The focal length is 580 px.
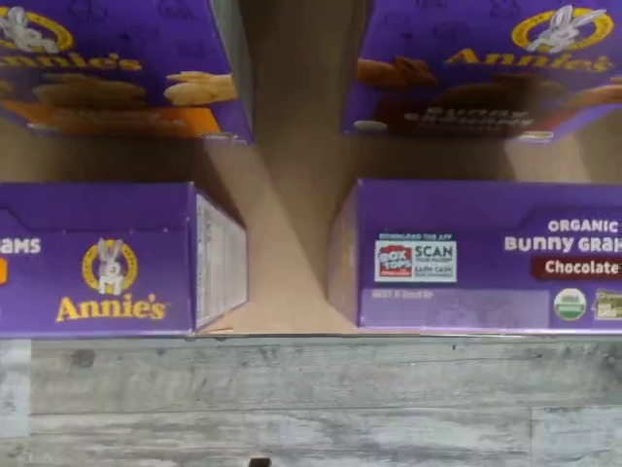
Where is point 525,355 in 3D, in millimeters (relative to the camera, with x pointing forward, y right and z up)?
(449, 157, -85)

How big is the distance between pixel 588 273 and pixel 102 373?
0.365 metres

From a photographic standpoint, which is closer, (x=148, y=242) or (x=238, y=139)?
(x=148, y=242)

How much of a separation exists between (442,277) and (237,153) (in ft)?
0.750

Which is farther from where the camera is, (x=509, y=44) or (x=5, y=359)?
(x=5, y=359)

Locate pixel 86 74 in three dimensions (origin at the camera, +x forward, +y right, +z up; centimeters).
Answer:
(24.9, -9.8, 7.1)

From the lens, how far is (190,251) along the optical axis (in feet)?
0.578

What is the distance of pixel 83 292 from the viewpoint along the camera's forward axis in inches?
6.82

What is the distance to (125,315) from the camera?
174mm

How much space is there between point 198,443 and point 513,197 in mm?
338

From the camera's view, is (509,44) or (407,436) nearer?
(509,44)

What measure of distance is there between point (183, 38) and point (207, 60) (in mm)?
21

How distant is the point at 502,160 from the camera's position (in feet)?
1.253

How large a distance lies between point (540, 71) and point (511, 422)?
0.947 feet

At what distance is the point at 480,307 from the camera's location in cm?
17.7

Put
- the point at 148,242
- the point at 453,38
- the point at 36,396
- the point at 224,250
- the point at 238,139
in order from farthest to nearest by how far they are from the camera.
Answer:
the point at 36,396, the point at 238,139, the point at 224,250, the point at 453,38, the point at 148,242

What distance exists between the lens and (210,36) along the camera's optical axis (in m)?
0.213

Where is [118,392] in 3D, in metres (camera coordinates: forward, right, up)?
(0.437, -0.149, -0.110)

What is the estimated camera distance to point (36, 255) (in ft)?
0.567

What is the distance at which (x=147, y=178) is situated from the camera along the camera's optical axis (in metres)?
0.372

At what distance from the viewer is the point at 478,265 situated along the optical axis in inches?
6.99

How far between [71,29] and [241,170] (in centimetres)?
17.5

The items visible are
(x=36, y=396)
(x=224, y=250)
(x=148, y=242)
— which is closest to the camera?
(x=148, y=242)
